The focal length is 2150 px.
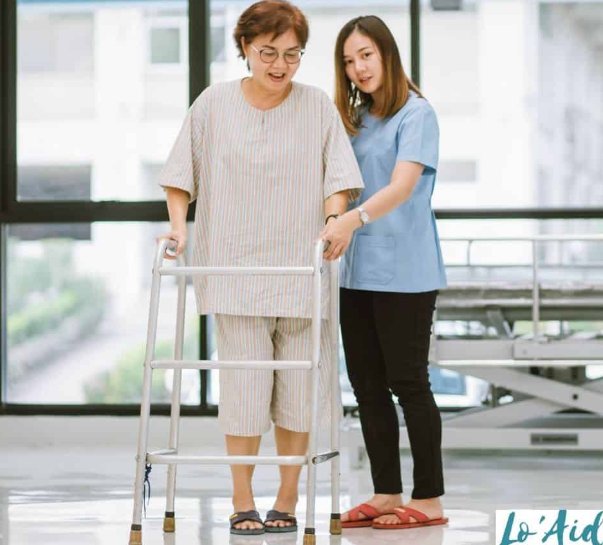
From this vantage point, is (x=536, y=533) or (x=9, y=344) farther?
(x=9, y=344)

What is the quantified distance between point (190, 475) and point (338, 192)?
2458mm

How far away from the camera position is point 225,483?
7292 mm

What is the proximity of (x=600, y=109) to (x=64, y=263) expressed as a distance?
8.27ft

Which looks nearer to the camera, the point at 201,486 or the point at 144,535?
the point at 144,535

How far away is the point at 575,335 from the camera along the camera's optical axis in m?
7.96

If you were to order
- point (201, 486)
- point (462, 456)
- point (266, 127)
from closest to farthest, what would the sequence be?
point (266, 127), point (201, 486), point (462, 456)

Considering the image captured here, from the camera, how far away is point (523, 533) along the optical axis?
552 cm

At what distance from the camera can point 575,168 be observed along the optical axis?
9.36 m

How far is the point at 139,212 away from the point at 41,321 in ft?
2.55

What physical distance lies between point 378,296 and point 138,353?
421 cm

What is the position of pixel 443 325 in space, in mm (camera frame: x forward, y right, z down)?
(9109, 601, 224)

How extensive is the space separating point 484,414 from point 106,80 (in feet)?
8.95

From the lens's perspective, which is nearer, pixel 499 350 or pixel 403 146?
pixel 403 146

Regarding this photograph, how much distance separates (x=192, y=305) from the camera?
968 cm

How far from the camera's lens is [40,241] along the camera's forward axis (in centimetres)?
977

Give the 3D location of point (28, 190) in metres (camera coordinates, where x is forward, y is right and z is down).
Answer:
(9.80, -1.24, -0.38)

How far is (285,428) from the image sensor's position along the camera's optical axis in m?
5.57

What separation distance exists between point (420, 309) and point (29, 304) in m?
4.42

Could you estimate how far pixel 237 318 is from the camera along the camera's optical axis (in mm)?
5470

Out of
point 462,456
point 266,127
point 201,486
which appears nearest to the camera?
point 266,127

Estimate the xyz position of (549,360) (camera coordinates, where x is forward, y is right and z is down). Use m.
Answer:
(7.72, 0.89, 0.31)

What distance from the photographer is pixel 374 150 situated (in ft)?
18.7
